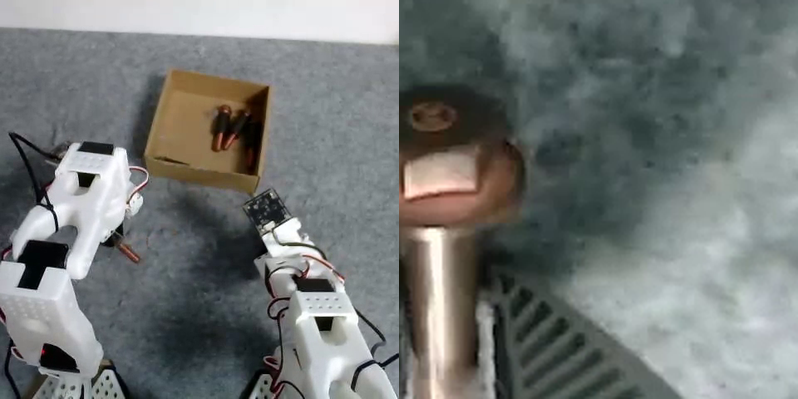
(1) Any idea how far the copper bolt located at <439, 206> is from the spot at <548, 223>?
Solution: 1.7 cm
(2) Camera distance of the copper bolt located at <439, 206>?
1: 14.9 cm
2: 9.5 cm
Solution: 2
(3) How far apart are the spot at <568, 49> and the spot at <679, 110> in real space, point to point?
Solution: 1.4 cm
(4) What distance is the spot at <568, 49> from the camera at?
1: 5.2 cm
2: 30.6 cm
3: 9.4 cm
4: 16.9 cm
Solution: 3
